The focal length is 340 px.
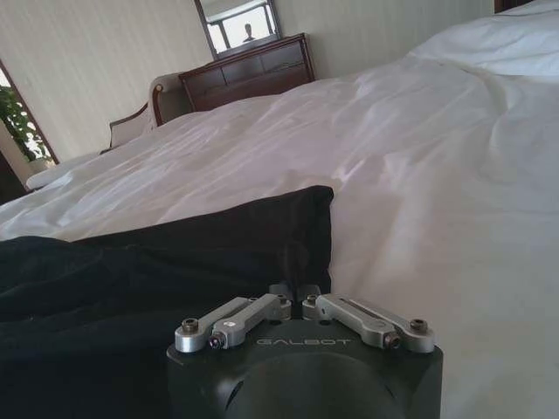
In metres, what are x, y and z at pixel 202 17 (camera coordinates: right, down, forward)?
(-0.685, -1.812, 3.164)

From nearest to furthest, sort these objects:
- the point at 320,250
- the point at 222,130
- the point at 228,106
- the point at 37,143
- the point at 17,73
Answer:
1. the point at 320,250
2. the point at 222,130
3. the point at 228,106
4. the point at 17,73
5. the point at 37,143

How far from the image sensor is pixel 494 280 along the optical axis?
0.198m

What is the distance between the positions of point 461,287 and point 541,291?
3.9cm

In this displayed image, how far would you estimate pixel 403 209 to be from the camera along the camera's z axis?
0.288 meters

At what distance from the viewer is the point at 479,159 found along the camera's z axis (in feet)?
1.028

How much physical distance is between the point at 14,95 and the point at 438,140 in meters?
4.886

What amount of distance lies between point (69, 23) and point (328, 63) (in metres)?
2.642

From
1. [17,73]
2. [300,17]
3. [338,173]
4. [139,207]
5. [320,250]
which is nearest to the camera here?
[320,250]

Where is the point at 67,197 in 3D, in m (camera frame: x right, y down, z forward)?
(-0.434, -0.030, 0.709)

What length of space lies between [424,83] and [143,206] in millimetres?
601

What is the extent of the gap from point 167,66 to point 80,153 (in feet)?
5.128

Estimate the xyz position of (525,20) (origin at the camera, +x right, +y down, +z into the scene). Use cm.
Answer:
(52.5, -40.4, 71.6)

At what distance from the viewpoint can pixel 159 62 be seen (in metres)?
3.468

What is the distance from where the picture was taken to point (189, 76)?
3.009 metres

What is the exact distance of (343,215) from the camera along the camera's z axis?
1.082 ft

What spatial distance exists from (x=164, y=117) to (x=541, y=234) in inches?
123.81

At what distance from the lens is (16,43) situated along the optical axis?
11.798 feet

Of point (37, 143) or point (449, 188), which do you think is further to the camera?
point (37, 143)

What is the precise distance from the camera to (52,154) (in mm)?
4126

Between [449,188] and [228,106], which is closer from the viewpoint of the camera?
[449,188]

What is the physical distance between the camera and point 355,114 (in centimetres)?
64.6

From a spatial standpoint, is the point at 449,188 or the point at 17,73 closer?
the point at 449,188
